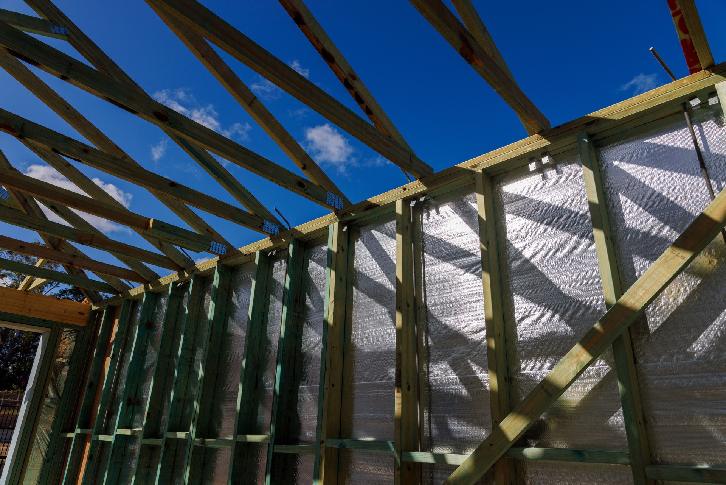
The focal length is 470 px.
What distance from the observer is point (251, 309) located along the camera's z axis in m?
4.48

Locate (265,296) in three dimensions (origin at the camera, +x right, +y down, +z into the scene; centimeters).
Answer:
(-96, 53, 463)

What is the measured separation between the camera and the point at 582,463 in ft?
7.84

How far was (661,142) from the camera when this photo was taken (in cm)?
268

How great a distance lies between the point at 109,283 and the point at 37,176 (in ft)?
5.23

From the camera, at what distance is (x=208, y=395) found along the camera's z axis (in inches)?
181

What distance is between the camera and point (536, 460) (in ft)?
8.29

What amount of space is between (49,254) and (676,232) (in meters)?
6.03

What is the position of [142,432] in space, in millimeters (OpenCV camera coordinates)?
(-2330, 2001, 4965)

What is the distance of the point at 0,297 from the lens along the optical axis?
595 centimetres

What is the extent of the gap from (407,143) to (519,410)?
211cm

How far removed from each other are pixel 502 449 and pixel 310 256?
8.21 feet

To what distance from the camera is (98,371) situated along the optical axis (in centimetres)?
634

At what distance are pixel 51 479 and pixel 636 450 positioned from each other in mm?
6647

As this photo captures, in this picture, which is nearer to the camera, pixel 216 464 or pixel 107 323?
pixel 216 464

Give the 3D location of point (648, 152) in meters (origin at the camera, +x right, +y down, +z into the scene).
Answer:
(1.65, -0.52, 2.71)

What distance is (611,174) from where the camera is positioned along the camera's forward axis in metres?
2.82

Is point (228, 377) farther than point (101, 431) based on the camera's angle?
No

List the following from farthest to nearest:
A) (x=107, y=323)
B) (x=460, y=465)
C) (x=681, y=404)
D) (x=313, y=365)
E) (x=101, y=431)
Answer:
1. (x=107, y=323)
2. (x=101, y=431)
3. (x=313, y=365)
4. (x=460, y=465)
5. (x=681, y=404)

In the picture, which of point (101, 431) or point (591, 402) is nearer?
point (591, 402)

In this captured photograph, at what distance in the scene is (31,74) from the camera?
3.84 m

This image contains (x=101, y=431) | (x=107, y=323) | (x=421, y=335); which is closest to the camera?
(x=421, y=335)

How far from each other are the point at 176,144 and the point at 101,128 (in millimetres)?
1001
